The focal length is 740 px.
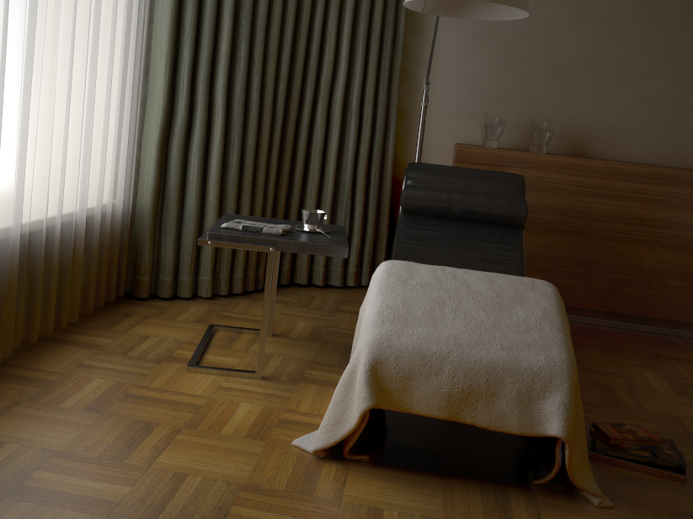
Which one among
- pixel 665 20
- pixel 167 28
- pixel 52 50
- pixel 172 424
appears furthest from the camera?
pixel 665 20

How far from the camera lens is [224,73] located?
3.53 metres

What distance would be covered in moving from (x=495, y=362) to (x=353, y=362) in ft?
1.32

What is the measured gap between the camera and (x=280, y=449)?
2243 mm

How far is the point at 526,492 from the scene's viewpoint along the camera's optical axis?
217 cm

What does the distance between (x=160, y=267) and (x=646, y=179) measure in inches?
101

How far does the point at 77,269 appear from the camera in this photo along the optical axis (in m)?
3.00

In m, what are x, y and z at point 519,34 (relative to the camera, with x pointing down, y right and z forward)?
(-1.33, 1.03, 4.33)

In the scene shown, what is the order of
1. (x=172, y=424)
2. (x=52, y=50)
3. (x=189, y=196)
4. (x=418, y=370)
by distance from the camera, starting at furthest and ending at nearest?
(x=189, y=196) → (x=52, y=50) → (x=172, y=424) → (x=418, y=370)

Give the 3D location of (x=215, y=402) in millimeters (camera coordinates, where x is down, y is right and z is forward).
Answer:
(472, -437, 2521)

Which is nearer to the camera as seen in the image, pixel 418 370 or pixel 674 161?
pixel 418 370

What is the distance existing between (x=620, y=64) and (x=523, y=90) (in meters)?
0.57

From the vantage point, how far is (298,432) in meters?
2.37

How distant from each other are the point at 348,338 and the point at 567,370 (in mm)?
1409

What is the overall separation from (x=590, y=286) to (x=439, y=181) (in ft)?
3.88

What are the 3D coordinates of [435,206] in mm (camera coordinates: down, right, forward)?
(-241, 404, 3373)

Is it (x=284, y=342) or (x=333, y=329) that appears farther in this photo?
(x=333, y=329)

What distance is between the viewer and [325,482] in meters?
2.08

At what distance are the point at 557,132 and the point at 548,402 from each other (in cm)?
269

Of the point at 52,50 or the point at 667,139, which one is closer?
the point at 52,50

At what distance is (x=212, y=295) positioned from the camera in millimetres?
3841

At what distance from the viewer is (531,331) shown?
7.32 feet

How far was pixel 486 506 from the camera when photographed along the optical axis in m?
2.06
